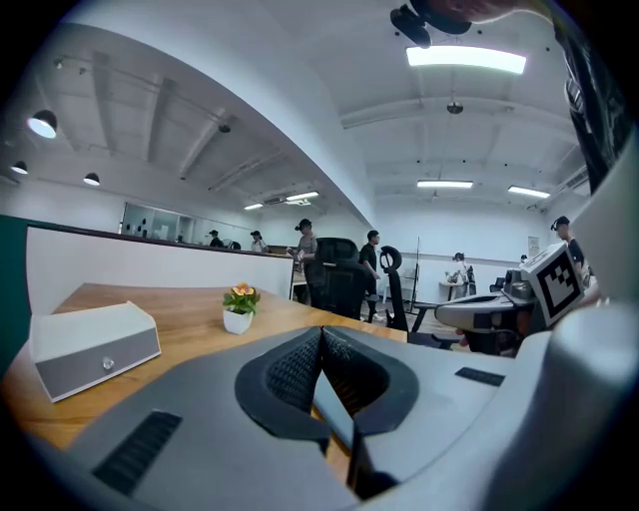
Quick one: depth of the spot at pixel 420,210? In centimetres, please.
384.5 cm, roughly.
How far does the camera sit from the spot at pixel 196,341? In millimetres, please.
Roughly 290 mm from the viewpoint.
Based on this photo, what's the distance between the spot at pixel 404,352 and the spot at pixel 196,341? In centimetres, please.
Around 45.8 cm.
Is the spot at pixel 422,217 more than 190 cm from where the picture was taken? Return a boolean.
true
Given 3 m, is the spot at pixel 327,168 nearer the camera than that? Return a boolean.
true
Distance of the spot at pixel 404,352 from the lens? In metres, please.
The spot at pixel 404,352 sits about 0.063 m away.
